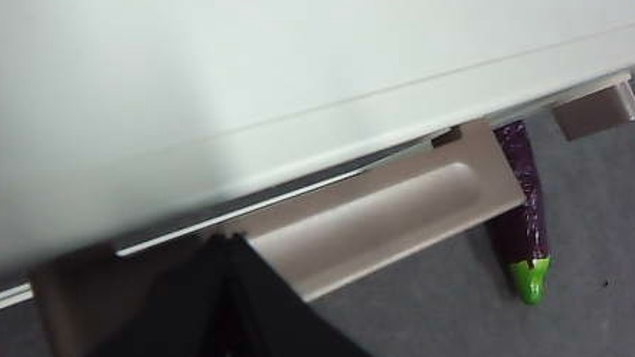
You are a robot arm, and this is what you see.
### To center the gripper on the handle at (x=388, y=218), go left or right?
Right.

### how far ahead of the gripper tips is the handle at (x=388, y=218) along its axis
0.038 m.

